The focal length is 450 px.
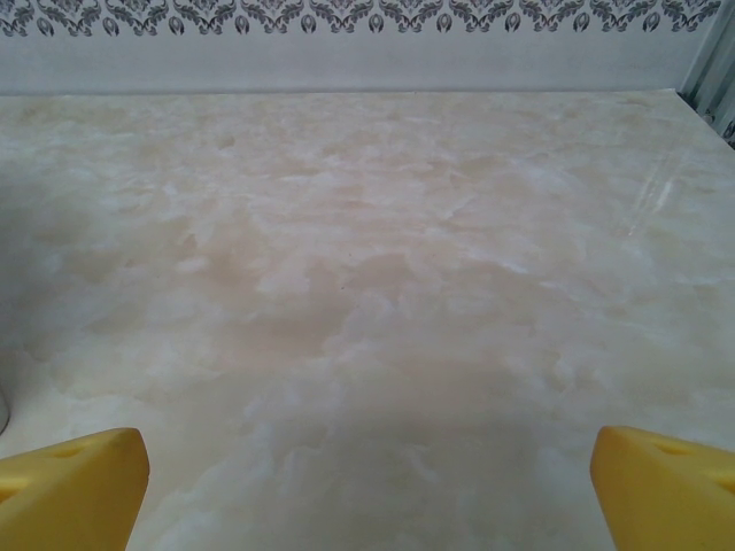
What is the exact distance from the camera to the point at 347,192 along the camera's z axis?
29.4 centimetres

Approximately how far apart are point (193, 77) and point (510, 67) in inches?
11.78

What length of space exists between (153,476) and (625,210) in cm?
28.9

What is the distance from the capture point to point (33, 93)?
42.5 cm

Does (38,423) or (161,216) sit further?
(161,216)

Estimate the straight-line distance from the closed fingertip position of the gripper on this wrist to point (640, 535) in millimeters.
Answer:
51

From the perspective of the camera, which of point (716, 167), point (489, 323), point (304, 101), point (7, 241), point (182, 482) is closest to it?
point (182, 482)

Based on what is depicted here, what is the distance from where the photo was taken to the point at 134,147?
0.338 metres

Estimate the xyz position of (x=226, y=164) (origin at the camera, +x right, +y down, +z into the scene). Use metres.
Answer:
(-0.100, -0.082, 0.319)

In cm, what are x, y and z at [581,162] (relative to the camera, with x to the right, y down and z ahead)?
(15.0, -8.3, 31.5)

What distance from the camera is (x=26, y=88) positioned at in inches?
17.09

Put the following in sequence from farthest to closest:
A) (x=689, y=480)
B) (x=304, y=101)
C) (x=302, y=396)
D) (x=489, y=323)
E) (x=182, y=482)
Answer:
(x=304, y=101) > (x=489, y=323) > (x=302, y=396) > (x=182, y=482) > (x=689, y=480)

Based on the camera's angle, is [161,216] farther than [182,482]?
Yes

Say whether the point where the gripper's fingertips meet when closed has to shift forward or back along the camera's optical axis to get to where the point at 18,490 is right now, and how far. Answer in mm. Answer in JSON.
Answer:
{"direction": "back", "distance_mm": 25}

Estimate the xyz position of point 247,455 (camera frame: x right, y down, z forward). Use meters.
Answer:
(-0.047, 0.068, 0.176)

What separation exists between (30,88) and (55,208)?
0.788 feet

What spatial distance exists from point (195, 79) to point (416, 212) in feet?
0.942

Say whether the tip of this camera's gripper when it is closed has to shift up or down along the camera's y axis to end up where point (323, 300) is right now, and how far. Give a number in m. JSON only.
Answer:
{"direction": "up", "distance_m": 0.025}

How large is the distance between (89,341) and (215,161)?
0.159 metres

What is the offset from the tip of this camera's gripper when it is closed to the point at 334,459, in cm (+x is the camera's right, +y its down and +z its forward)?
(-1.3, 3.4, 8.1)

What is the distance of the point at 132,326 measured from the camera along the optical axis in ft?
0.723

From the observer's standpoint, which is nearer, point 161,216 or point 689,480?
point 689,480

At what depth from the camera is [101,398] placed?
0.635 ft

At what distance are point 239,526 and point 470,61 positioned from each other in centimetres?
41.2

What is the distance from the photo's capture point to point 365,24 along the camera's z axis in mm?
397

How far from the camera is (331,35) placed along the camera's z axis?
404 mm

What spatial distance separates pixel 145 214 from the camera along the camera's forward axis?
282 mm
